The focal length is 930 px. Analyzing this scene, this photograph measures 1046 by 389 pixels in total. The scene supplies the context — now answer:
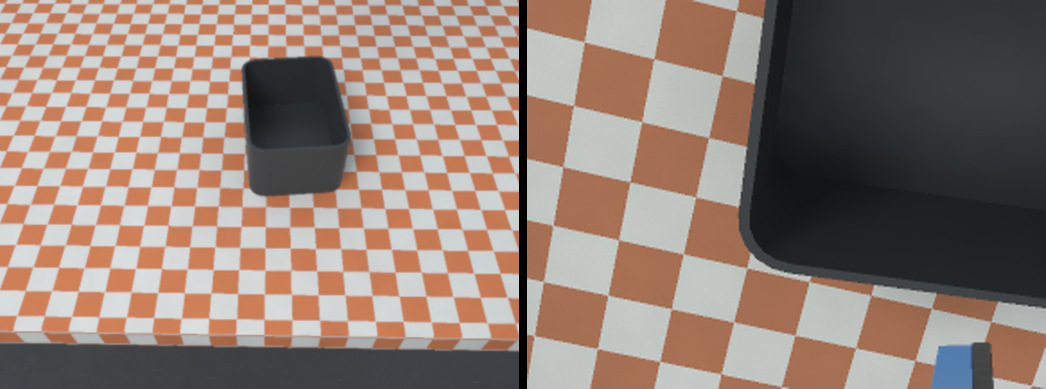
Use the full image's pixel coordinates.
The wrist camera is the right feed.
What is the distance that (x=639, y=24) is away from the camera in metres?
0.303

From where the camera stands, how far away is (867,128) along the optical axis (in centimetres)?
30.6

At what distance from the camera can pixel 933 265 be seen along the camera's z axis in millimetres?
268

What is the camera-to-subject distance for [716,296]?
0.341 meters

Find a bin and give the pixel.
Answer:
(986, 119)

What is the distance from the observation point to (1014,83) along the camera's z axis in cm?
29.5
